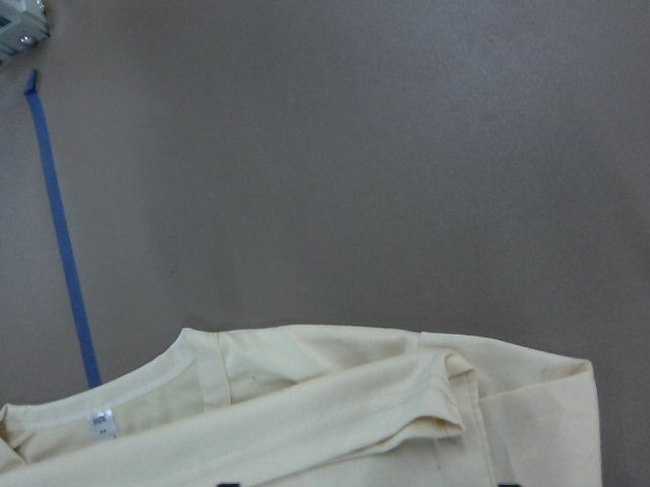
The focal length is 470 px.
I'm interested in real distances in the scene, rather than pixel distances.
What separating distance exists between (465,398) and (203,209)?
0.179m

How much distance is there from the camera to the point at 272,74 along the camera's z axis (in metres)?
0.278

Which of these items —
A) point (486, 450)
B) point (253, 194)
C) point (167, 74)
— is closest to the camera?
point (486, 450)

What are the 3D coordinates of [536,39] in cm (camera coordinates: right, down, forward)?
(10.6, -10.2, 23.6)

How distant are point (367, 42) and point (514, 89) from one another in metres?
0.084

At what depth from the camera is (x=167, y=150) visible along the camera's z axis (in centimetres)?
29.6

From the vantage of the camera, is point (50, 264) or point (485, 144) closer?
point (485, 144)

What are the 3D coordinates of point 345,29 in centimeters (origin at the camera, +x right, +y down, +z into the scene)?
(1.1, -12.1, 26.7)

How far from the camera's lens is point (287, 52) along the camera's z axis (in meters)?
0.276

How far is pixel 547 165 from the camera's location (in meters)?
0.229

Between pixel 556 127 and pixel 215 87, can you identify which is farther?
pixel 215 87

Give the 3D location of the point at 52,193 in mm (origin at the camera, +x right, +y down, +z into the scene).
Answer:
(-188, -33, 321)

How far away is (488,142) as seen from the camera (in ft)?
0.782

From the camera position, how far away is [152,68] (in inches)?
11.99

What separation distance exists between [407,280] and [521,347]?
0.204ft

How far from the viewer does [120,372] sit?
0.958 ft

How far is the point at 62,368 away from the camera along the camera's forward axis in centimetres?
30.6

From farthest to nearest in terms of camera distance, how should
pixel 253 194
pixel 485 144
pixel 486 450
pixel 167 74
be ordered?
pixel 167 74 > pixel 253 194 > pixel 485 144 > pixel 486 450

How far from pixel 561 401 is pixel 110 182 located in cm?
28.8

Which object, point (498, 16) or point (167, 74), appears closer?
point (498, 16)

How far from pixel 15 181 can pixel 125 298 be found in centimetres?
12.8

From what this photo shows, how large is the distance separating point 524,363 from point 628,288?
5.9 centimetres

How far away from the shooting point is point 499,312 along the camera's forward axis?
23.0 centimetres
